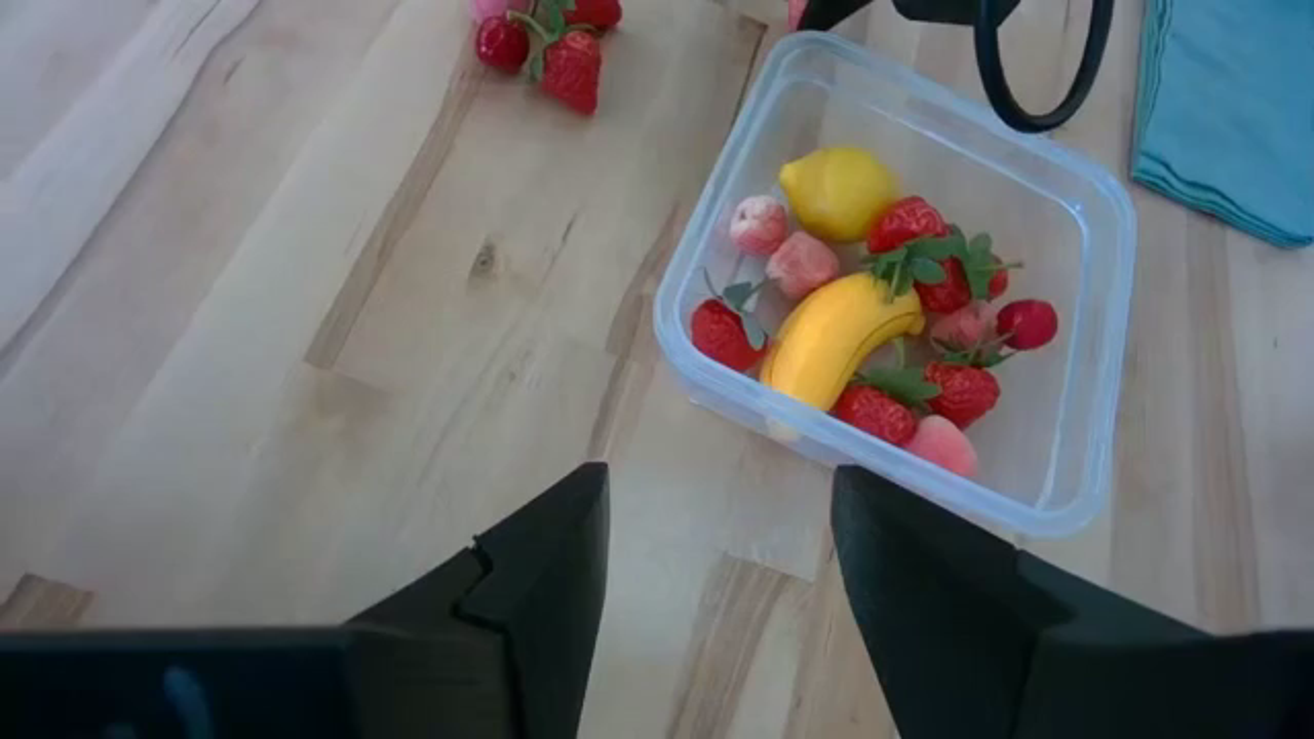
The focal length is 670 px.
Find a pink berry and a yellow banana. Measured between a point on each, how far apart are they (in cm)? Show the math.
Pink berry: pixel (805, 263), depth ≈ 28.8 cm
Yellow banana: pixel (842, 321), depth ≈ 27.0 cm
Offset across the image ≈ 2.9 cm
Depth offset = 28.8 - 27.0 = 1.8 cm
Straight-line distance = sqrt(offset across the image^2 + depth offset^2) = sqrt(2.9^2 + 1.8^2) = 3.4 cm
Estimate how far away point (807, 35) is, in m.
0.334
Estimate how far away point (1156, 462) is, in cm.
32.1
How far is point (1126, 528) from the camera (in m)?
0.305
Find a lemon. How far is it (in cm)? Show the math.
Location: (836, 183)
Edge pixels: (798, 214), (888, 169)
Apparent size = sqrt((888 - 798)^2 + (214 - 169)^2) = 101 px
Actual size ≈ 4.7 cm
Depth = focal length * actual size / apparent size = 670 * 4.7 / 101 = 31.2 cm
